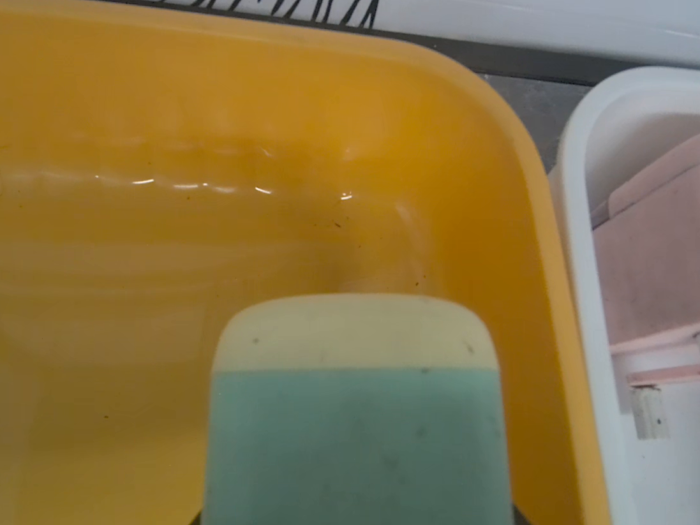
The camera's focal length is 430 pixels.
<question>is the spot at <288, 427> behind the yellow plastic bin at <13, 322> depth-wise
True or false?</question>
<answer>False.</answer>
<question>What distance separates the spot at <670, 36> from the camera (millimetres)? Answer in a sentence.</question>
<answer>Along the camera's viewing axis, the spot at <670, 36> is 277 millimetres out.</answer>
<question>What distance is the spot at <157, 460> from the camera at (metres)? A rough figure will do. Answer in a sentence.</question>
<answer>Relative to the camera, the spot at <157, 460> sits at a depth of 0.16 metres.</answer>
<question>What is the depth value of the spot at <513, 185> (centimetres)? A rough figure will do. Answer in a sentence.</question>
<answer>Measured from the camera, the spot at <513, 185> is 14 centimetres away.</answer>
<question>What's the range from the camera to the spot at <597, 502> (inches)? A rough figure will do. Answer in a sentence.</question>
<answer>In camera coordinates, the spot at <597, 502> has a depth of 4 inches.</answer>
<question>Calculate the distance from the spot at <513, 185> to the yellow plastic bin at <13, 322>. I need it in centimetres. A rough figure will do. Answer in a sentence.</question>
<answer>In the real scene, the spot at <513, 185> and the yellow plastic bin at <13, 322> are separated by 19 centimetres, point to point.</answer>
